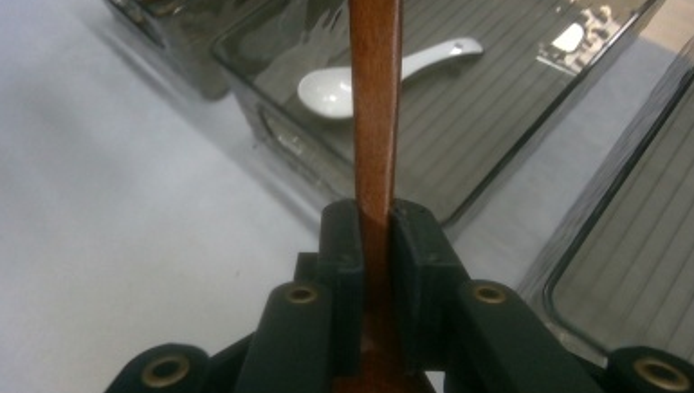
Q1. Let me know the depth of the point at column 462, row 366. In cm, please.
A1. Maybe 6.7 cm.

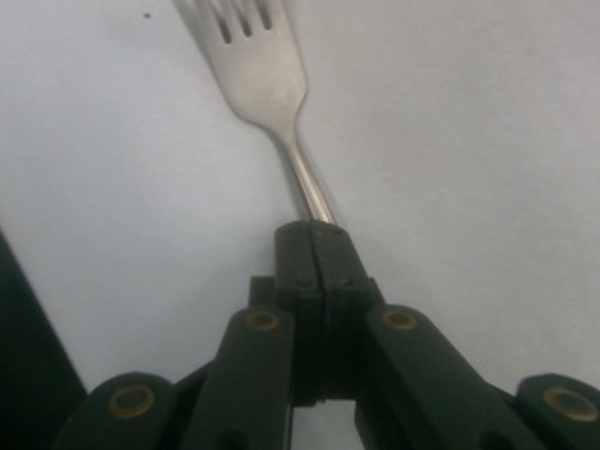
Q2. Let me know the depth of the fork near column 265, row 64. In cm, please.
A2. Maybe 11.3 cm.

